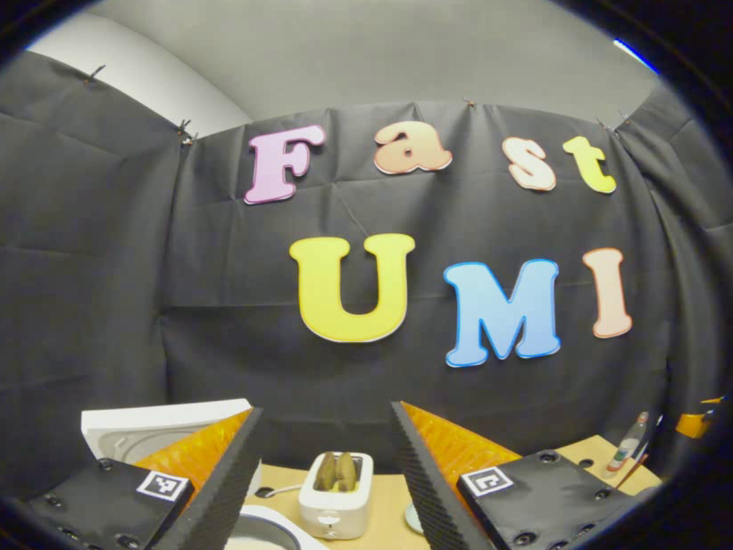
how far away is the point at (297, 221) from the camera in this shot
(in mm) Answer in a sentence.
The z-distance from the camera to the point at (297, 221) is 854 millimetres.
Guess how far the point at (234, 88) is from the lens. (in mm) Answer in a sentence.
The camera's distance to the point at (234, 88) comes out to 1735 millimetres.
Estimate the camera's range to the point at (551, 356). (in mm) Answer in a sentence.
The point at (551, 356) lies at roughly 683 millimetres from the camera.
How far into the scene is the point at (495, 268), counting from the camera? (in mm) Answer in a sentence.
From the lens, the point at (495, 268) is about 756 millimetres away.
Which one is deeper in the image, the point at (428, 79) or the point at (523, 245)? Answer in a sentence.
Ranking the point at (523, 245) and the point at (428, 79) by depth, the farther comes out as the point at (428, 79).
